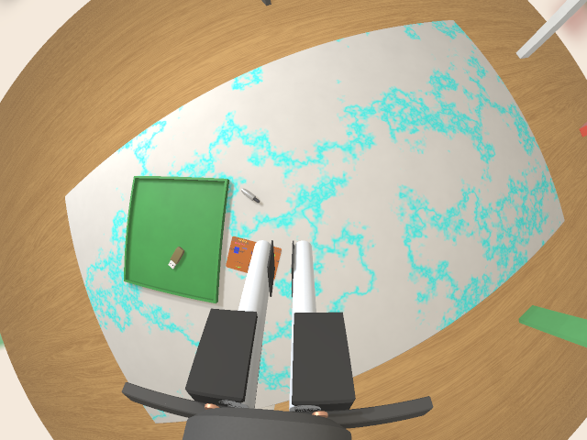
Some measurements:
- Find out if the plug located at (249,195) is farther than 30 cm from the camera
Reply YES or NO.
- YES
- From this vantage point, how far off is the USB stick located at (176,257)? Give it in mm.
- 397 mm
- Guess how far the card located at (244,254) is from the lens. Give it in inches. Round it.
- 16 in
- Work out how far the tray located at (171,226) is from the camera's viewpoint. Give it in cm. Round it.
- 41 cm
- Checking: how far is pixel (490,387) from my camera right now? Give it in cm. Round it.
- 107 cm
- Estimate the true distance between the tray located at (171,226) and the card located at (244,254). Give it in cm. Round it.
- 15 cm
